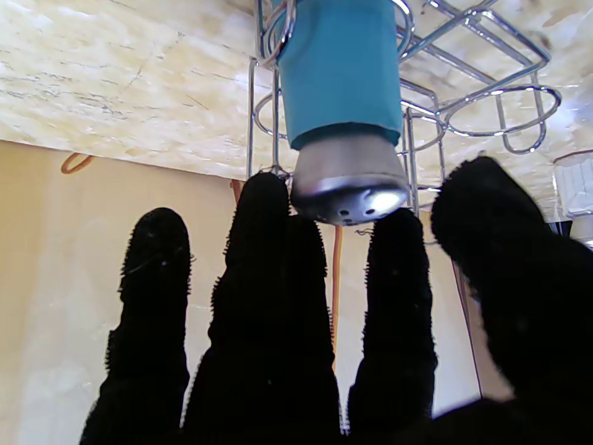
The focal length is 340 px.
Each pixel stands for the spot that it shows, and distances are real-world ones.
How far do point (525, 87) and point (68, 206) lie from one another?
1.166 ft

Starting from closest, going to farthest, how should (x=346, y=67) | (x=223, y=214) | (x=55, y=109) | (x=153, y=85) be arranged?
(x=346, y=67), (x=153, y=85), (x=55, y=109), (x=223, y=214)

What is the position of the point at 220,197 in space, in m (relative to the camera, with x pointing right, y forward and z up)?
(-0.087, 0.394, 0.029)

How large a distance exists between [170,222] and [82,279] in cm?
24.4

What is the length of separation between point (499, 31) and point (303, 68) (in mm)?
119

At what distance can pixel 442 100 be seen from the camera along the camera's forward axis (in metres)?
0.229

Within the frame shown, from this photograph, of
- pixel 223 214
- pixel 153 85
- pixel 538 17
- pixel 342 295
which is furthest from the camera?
pixel 342 295

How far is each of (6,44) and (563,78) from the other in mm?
311

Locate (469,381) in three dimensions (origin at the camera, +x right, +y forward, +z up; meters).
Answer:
(0.291, 0.556, -0.268)

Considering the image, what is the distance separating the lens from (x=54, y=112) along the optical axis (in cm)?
24.3

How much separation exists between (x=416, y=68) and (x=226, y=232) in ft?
0.868

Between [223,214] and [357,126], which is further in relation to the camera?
[223,214]

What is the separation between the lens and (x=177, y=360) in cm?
9.7

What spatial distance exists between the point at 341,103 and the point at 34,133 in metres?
0.283

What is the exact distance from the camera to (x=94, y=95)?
0.725 feet

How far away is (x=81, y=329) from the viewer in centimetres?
28.2

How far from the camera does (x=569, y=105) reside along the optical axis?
233 mm

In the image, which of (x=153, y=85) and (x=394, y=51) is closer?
(x=394, y=51)

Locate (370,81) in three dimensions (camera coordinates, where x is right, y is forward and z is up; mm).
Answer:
(22, 101, 43)

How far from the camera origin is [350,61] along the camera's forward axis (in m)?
0.101

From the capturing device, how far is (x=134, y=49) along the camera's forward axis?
177 mm

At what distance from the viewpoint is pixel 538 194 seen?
50.6cm
